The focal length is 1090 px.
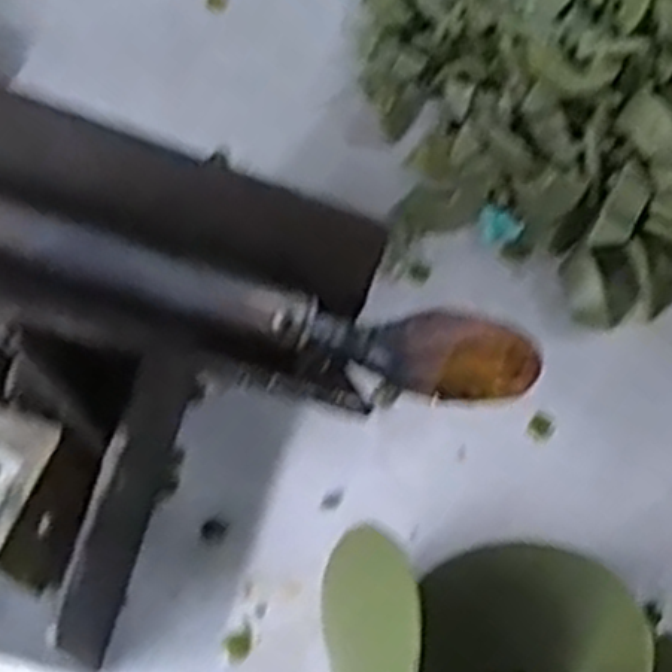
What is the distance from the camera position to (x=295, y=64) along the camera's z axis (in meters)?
0.38

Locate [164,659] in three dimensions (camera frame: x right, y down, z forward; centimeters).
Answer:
(-4.7, 8.9, 29.6)

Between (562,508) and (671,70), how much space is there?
0.14m

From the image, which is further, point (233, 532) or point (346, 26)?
point (346, 26)

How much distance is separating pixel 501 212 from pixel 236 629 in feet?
0.49

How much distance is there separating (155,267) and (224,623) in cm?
10.7

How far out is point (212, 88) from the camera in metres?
0.38

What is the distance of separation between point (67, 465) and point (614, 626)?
0.486ft

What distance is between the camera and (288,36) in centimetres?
38.4

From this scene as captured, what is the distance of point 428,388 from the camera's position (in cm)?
26.3

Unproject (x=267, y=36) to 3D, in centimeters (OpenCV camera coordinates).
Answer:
(-2.2, -9.8, 38.5)

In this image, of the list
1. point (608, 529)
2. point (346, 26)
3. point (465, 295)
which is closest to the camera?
point (608, 529)

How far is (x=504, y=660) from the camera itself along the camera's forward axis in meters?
0.24

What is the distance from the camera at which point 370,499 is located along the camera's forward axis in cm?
30.8

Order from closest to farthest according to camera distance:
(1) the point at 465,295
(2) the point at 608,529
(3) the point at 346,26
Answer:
(2) the point at 608,529
(1) the point at 465,295
(3) the point at 346,26

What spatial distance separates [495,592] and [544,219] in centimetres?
12.6

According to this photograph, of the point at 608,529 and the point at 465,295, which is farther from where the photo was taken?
the point at 465,295

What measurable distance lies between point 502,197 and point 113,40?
0.473 ft

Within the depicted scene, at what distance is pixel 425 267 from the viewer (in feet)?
1.12

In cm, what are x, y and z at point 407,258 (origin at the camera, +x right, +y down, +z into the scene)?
(2.3, -2.3, 34.1)

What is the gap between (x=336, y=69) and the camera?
37.5 cm

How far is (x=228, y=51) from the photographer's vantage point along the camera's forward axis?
0.38 m
